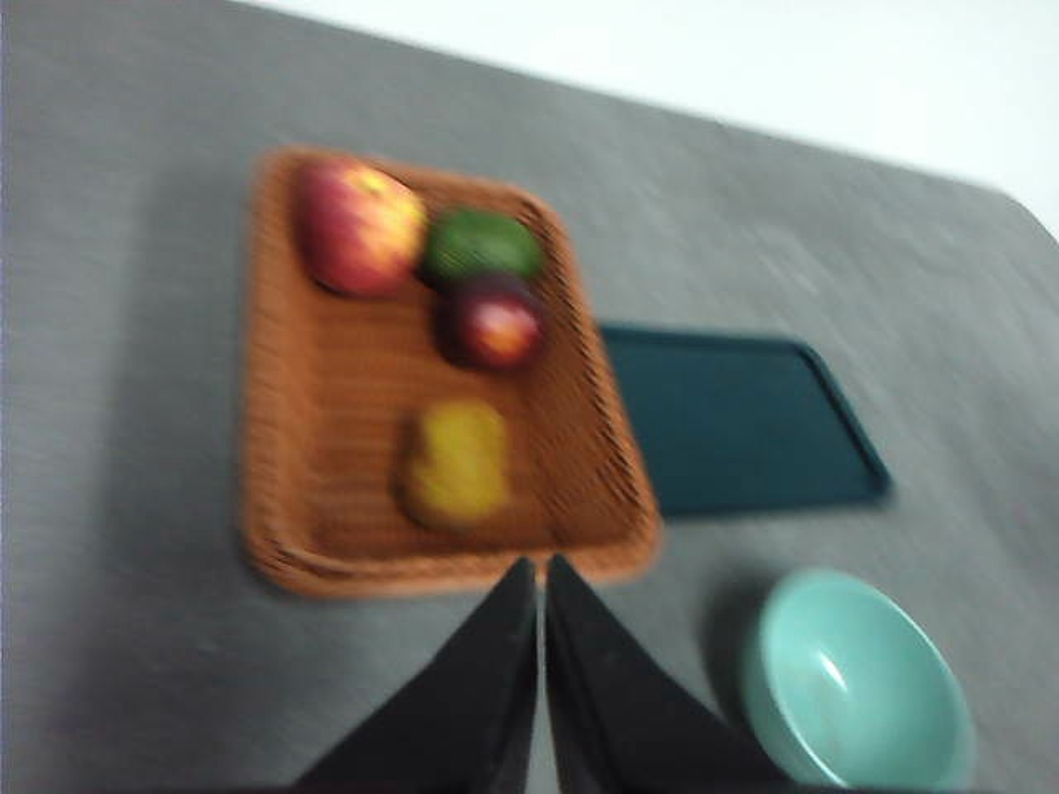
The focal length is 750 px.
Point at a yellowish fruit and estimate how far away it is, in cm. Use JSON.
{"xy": [455, 467], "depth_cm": 36.2}
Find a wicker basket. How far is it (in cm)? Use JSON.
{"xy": [330, 497], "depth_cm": 37.9}
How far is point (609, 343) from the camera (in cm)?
54.7
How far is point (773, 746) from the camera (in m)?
0.376
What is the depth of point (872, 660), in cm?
43.9
